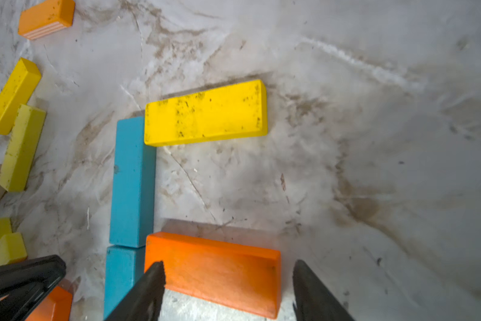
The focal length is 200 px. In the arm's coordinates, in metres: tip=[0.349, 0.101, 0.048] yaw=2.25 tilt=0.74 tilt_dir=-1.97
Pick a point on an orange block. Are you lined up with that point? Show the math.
Orange block: at (212, 269)
Where the gripper would land if lowered vertically: (243, 261)
Error right in the picture ≈ -0.019 m
Error up in the picture ≈ -0.006 m
Picture right, in the arm's axes = (cos(yaw), sin(yaw)) = (cos(2.25), sin(2.25)) = (-0.628, 0.778)
Picture up, in the arm's axes = (-sin(yaw), cos(yaw)) = (-0.778, -0.628)
Move = error right · picture right + error up · picture up = -0.019 · (-0.628, 0.778) + (-0.006) · (-0.778, -0.628) = (0.017, -0.011) m
Target = tip + move = (0.349, 0.101) + (0.017, -0.011) = (0.366, 0.090) m
Length of the move = √(0.017² + (-0.011)²) = 0.02025 m
Lined up (within 0.02 m)? 0.02025 ≥ 0.02, so no
